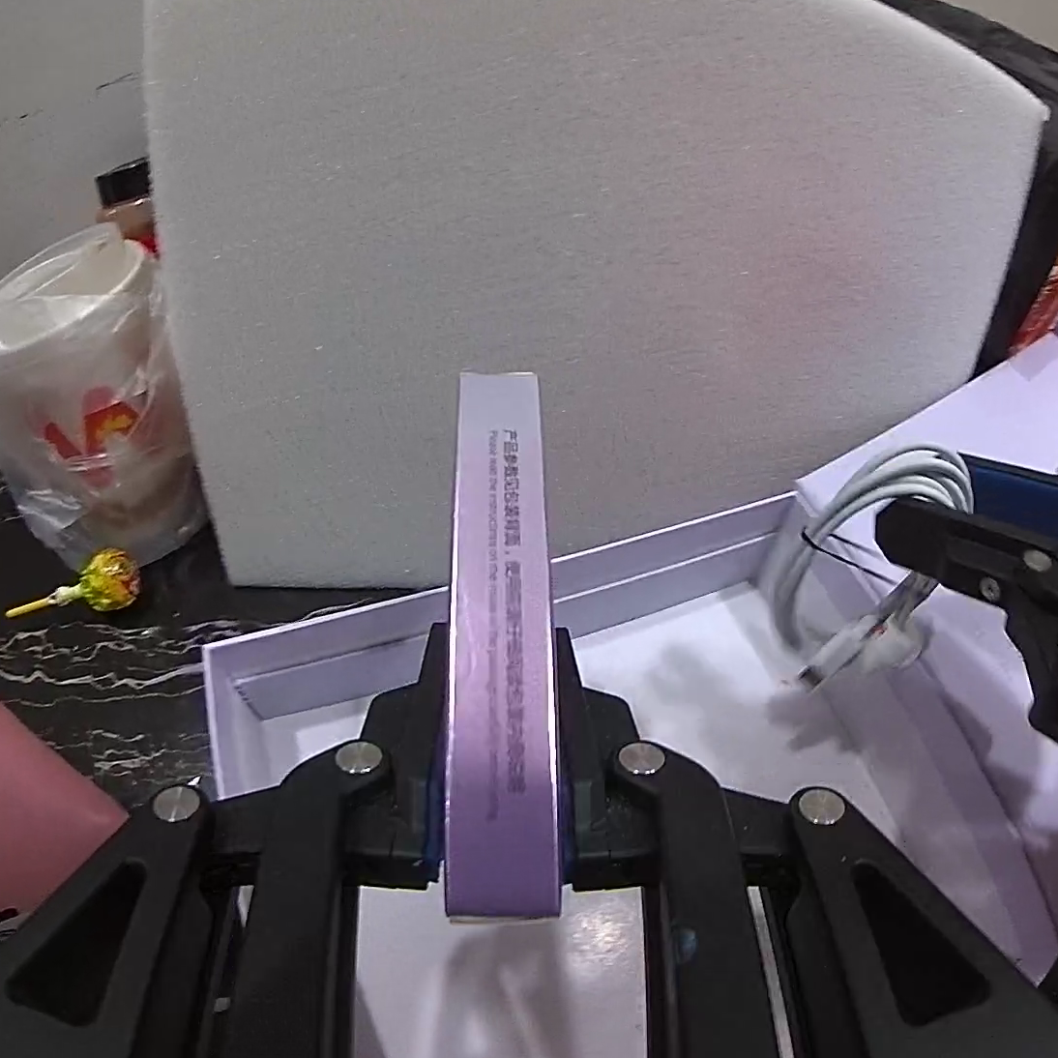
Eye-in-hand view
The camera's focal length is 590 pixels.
Compared to the lollipop @ (106, 585), is the slim purple box @ (498, 781) more to the left or to the right in this photo?
Answer:
right
The lollipop @ (106, 585) stays put while the slim purple box @ (498, 781) is moved to it. Is that move closer to the camera or farther from the camera?
Answer:
farther
Quick check: is the slim purple box @ (498, 781) more than 3 cm wide?
Answer:
Nope.
